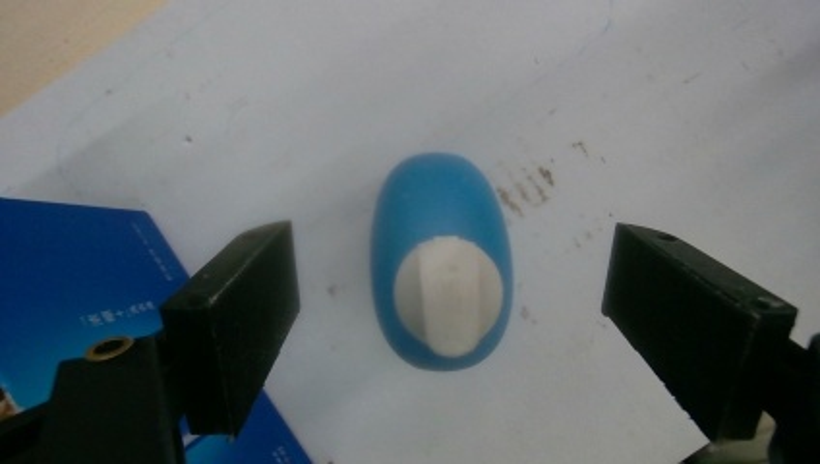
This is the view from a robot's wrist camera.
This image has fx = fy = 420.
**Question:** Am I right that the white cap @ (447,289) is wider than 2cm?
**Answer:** yes

